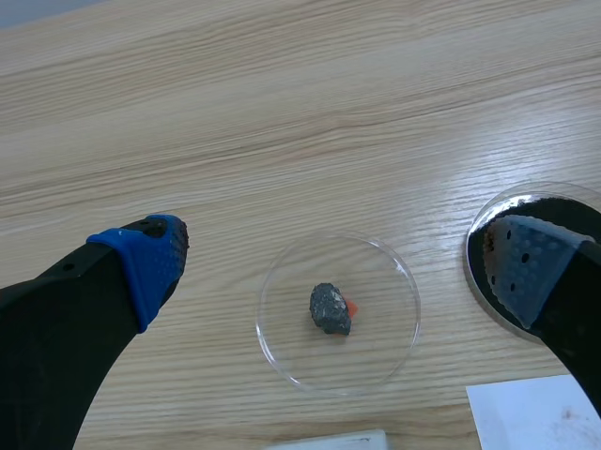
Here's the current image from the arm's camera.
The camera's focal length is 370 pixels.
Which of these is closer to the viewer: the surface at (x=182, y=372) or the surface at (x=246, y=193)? the surface at (x=182, y=372)
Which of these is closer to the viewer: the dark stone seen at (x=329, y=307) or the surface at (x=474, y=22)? the dark stone seen at (x=329, y=307)
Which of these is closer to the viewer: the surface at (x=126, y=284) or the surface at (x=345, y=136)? the surface at (x=126, y=284)
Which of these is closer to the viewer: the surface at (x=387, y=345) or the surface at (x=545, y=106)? the surface at (x=387, y=345)
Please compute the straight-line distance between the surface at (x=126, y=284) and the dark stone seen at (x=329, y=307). approximately 4.6 in
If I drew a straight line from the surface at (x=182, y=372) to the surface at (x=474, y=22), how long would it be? approximately 12.3 in
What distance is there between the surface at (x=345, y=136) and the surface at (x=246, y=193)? approximately 3.1 in
